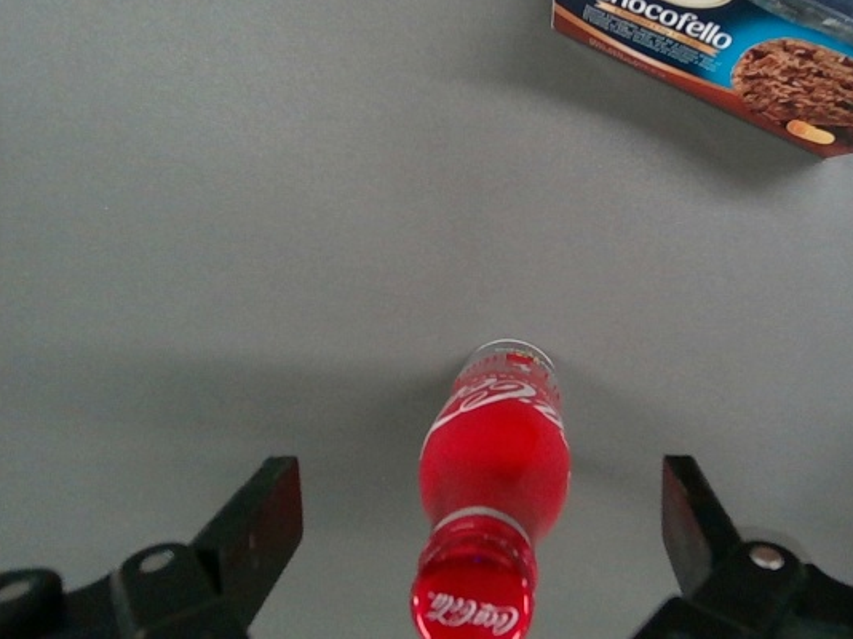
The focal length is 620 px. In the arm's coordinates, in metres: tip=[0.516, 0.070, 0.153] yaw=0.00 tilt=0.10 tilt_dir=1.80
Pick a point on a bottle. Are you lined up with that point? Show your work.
Bottle: at (494, 467)
Spot straight below the gripper: (491, 404)
Gap right in the image ~ 0.003 m
Gap up in the image ~ -0.013 m
Image right, in the arm's axes = (cos(yaw), sin(yaw)) = (cos(0.00), sin(0.00)) = (1.000, 0.000)
Image up, in the arm's axes = (-sin(yaw), cos(yaw)) = (0.000, 1.000)
Move = gap right * image right + gap up * image up = 0.003 * (1.000, 0.000) + (-0.013) * (0.000, 1.000) = (0.003, -0.013) m
Target = tip + move = (0.516, 0.070) + (0.003, -0.013) = (0.519, 0.057) m
Length of the move = sqrt(0.003**2 + (-0.013)**2) = 0.013 m
Lined up (within 0.02 m)? 0.013 < 0.02, so yes
